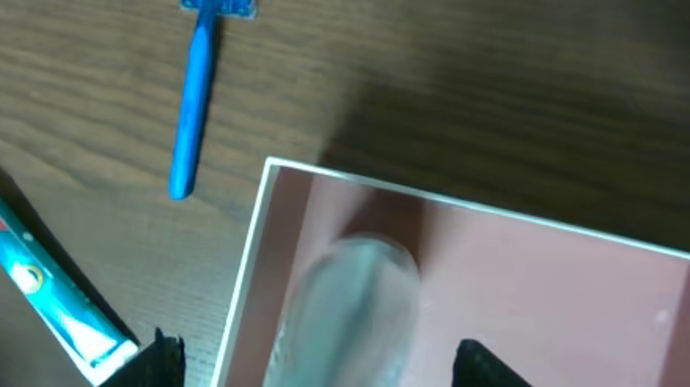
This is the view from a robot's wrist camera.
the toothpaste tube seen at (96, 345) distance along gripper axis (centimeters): 14
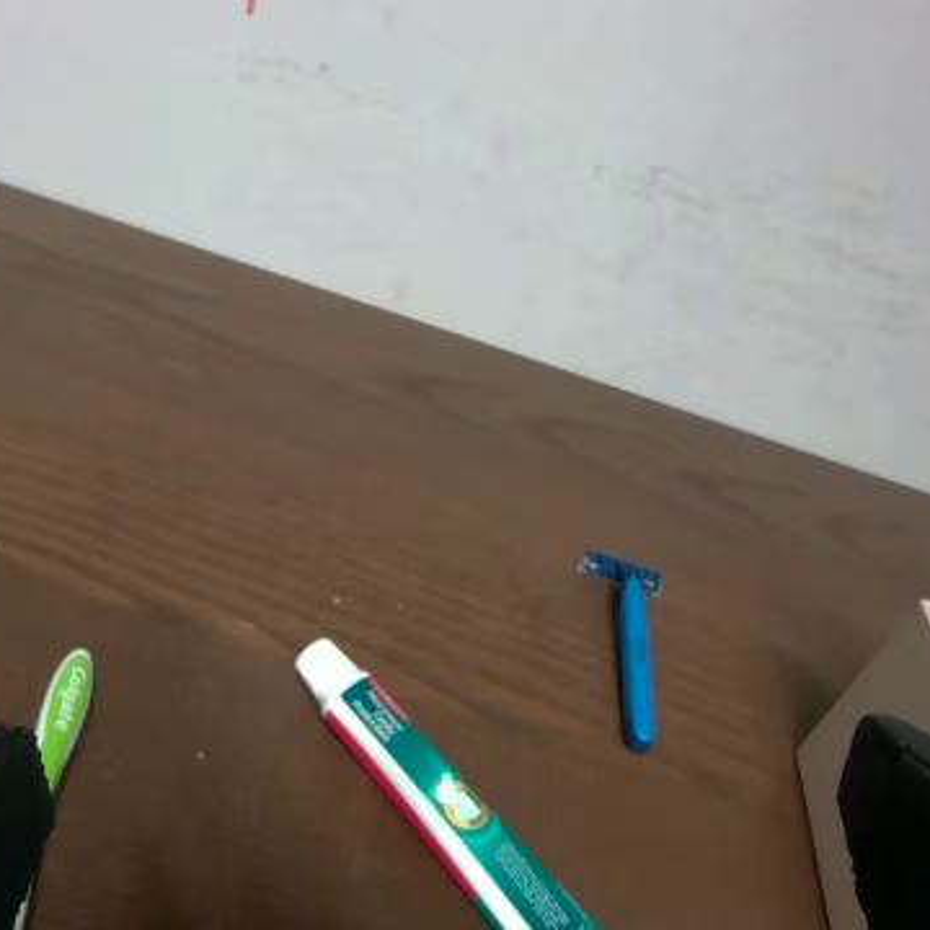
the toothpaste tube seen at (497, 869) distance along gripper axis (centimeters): 10
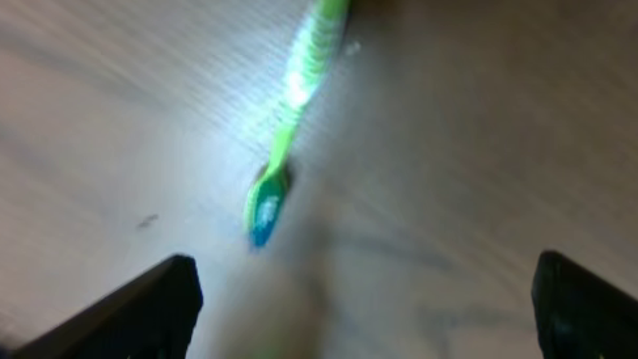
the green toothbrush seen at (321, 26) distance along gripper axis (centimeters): 7
